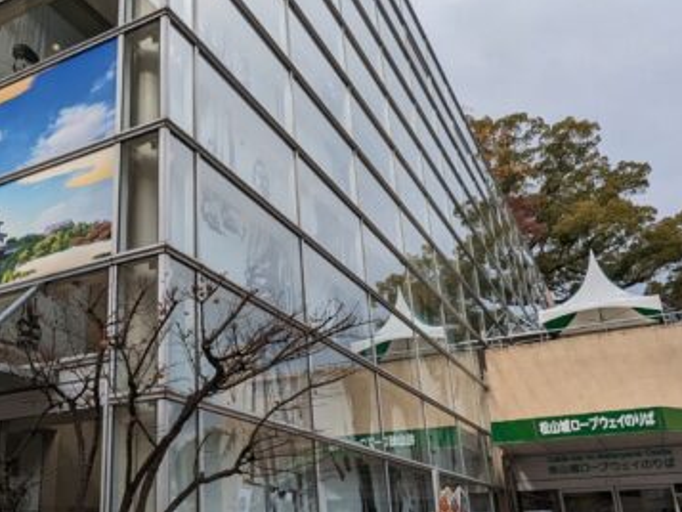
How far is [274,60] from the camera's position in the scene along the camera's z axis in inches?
453

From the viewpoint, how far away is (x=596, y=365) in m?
19.9

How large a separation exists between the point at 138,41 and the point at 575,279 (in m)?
31.1

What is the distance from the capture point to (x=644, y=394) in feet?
62.3

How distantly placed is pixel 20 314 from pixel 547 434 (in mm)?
13994

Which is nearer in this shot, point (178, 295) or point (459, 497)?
point (178, 295)

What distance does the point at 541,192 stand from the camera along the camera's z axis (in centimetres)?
3824

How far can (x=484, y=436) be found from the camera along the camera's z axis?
64.3 feet

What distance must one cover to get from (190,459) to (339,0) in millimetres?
11359

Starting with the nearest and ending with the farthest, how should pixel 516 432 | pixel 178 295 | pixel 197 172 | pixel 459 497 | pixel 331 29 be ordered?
pixel 178 295
pixel 197 172
pixel 459 497
pixel 331 29
pixel 516 432

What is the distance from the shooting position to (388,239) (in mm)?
14970

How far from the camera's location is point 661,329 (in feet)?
63.6

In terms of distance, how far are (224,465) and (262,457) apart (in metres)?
0.49

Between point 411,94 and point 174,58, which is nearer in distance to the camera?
point 174,58

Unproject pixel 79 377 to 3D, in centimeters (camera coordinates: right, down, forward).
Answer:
(-250, 116, 688)

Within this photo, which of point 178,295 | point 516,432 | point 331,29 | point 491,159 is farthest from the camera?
point 491,159

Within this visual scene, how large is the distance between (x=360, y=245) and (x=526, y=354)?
9414 millimetres

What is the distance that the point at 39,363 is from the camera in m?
6.85

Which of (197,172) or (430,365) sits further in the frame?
(430,365)

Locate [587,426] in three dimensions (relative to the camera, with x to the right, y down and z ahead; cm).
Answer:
(530, 380, 1780)

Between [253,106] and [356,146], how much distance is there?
4356 millimetres

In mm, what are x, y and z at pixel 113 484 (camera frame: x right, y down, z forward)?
(-2094, 2104, 6646)

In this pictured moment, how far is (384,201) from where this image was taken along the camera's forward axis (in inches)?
608
